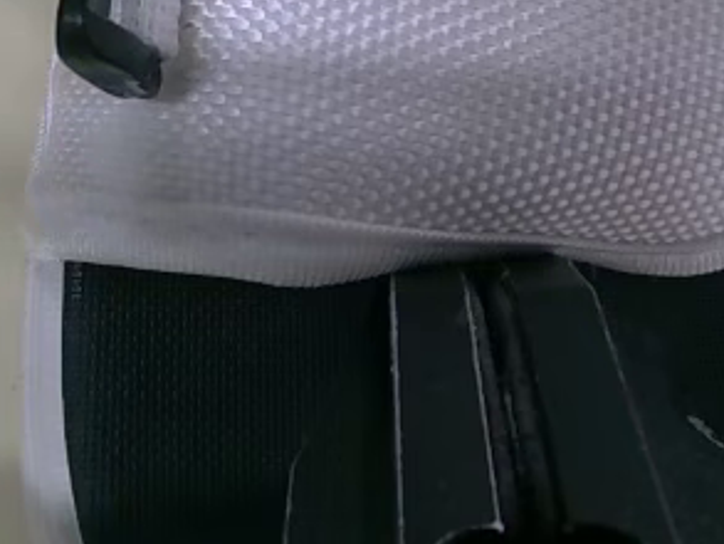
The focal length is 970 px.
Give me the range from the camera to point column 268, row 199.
3.4 in
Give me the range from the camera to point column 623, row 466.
2.5 in
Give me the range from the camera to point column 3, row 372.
4.1 in
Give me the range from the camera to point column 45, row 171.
3.6 in
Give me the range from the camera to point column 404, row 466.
2.5 in
